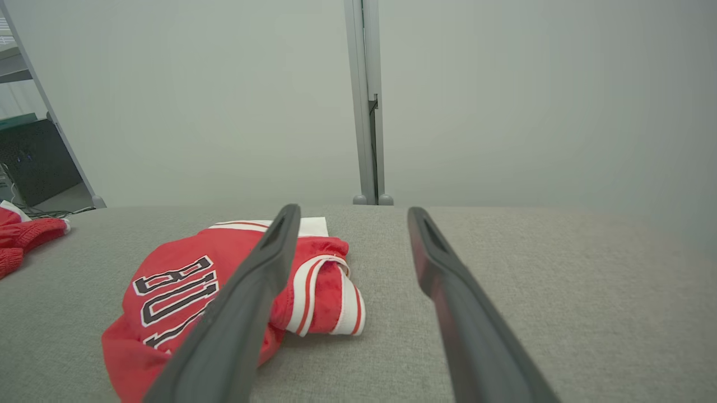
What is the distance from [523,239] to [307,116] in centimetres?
52.9

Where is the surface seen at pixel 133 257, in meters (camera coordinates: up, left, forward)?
(-0.077, 0.290, 0.350)

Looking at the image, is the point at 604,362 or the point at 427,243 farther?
the point at 604,362

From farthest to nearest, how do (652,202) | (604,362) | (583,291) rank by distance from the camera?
(652,202)
(583,291)
(604,362)

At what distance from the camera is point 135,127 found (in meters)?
0.776

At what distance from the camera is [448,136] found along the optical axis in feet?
2.051

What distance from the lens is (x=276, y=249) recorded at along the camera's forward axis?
0.081 meters

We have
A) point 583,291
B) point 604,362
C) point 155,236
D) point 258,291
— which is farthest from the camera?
point 155,236

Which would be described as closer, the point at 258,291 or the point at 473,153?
the point at 258,291

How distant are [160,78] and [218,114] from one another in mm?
172

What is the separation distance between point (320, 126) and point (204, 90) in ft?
1.020

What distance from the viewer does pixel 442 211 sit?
0.417 meters

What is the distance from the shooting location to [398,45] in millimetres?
562

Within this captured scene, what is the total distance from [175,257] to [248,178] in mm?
565

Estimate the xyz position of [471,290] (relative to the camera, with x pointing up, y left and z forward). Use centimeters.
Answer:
(-2.4, -3.0, 7.0)

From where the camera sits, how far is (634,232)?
31.7 cm

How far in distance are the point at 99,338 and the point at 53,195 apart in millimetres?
2143

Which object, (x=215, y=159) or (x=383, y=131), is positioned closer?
(x=383, y=131)

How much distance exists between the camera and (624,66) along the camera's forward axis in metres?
0.495

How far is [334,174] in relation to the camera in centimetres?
72.4

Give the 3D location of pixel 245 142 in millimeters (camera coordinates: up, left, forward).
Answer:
(150, 294, 730)

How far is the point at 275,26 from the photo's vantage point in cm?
58.9

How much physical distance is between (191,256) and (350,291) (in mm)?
144
